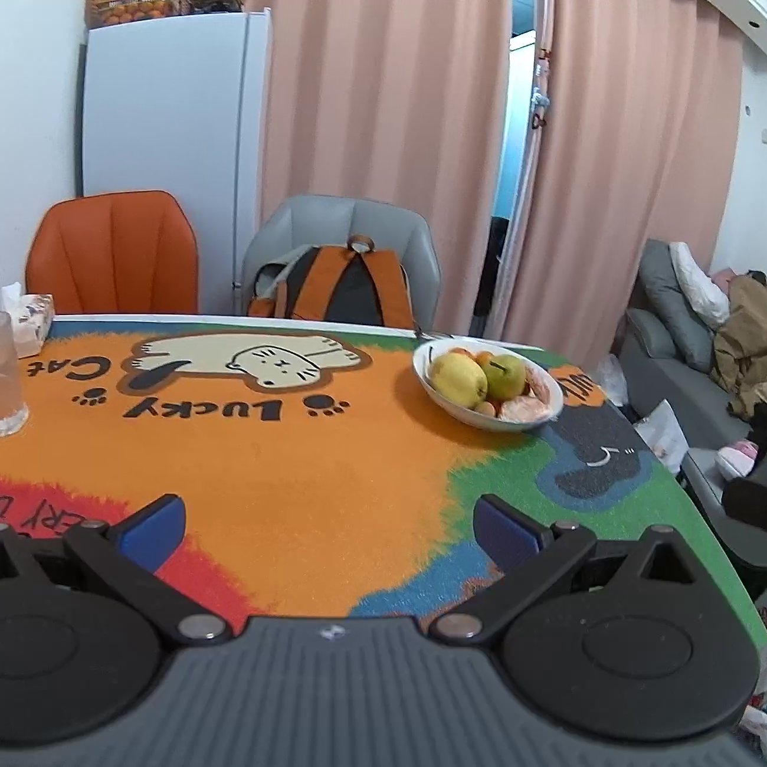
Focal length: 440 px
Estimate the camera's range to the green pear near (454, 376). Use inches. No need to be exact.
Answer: The green pear near (454, 376) sits about 19 inches away.
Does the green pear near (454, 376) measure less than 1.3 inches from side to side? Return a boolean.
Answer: False
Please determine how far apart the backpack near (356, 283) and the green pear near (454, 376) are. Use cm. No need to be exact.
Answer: The distance is about 51 centimeters.
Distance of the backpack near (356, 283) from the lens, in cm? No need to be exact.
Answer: I'd estimate 94 centimeters.
